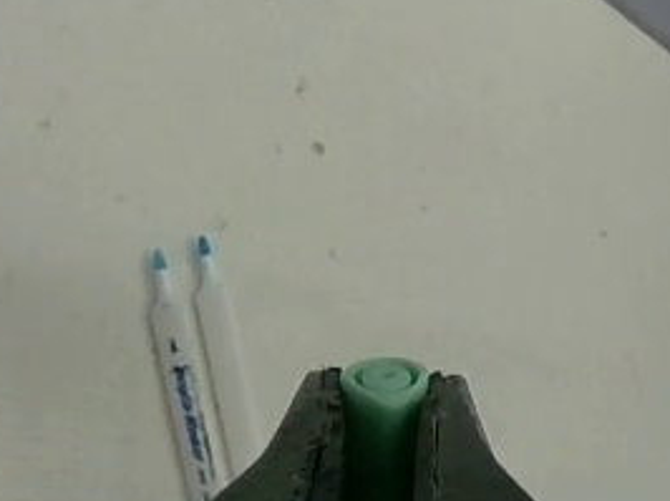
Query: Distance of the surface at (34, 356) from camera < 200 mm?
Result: Nope.
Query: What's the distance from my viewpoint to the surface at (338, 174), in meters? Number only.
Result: 0.433
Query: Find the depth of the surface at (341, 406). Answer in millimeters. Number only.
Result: 131
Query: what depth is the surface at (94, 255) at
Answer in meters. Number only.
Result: 0.336
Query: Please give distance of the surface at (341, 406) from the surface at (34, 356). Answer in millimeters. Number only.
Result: 204
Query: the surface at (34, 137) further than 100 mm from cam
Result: Yep.
